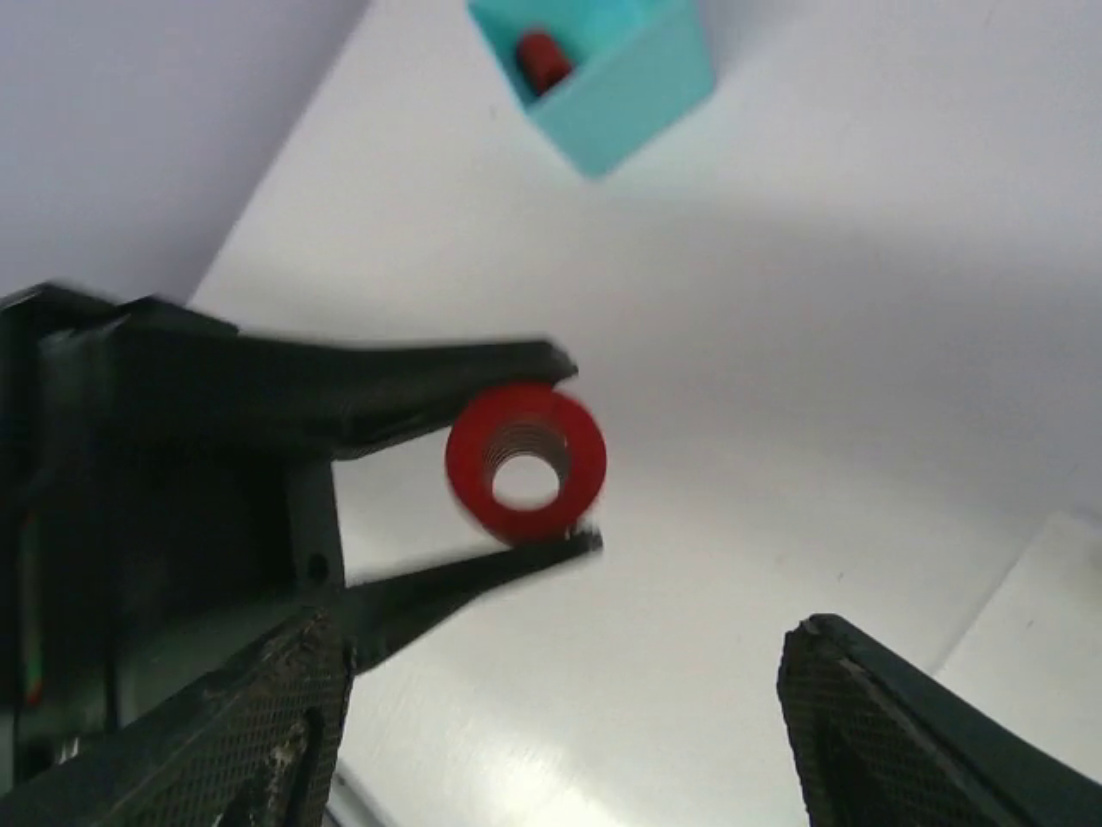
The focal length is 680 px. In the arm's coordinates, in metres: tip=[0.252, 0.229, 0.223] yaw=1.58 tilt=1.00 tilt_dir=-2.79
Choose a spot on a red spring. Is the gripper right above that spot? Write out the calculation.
Red spring: at (519, 421)
Going straight down, the gripper lands at: (810, 704)
Offset right in the image ≈ -0.009 m
Offset up in the image ≈ 0.039 m
Image right, in the arm's axes = (cos(yaw), sin(yaw)) = (cos(1.58), sin(1.58)) = (-0.009, 1.000)
Image up, in the arm's axes = (-sin(yaw), cos(yaw)) = (-1.000, -0.009)
Move = offset right * image right + offset up * image up = -0.009 * (-0.009, 1.000) + 0.039 * (-1.000, -0.009) = (-0.039, -0.009) m
Goal = tip + move = (0.252, 0.229) + (-0.039, -0.009) = (0.213, 0.220) m
Length of the move = sqrt((-0.039)^2 + (-0.009)^2) = 0.040 m
Lined up (within 0.02 m)? 0.040 >= 0.02, so no
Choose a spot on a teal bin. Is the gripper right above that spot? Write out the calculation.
Teal bin: at (641, 59)
Going straight down, the gripper lands at: (810, 704)
Offset right in the image ≈ -0.021 m
Offset up in the image ≈ 0.308 m
Image right, in the arm's axes = (cos(yaw), sin(yaw)) = (cos(1.58), sin(1.58)) = (-0.009, 1.000)
Image up, in the arm's axes = (-sin(yaw), cos(yaw)) = (-1.000, -0.009)
Move = offset right * image right + offset up * image up = -0.021 * (-0.009, 1.000) + 0.308 * (-1.000, -0.009) = (-0.308, -0.024) m
Goal = tip + move = (0.252, 0.229) + (-0.308, -0.024) = (-0.056, 0.205) m
Length of the move = sqrt((-0.308)^2 + (-0.024)^2) = 0.309 m
Lined up (within 0.02 m)? 0.309 >= 0.02, so no
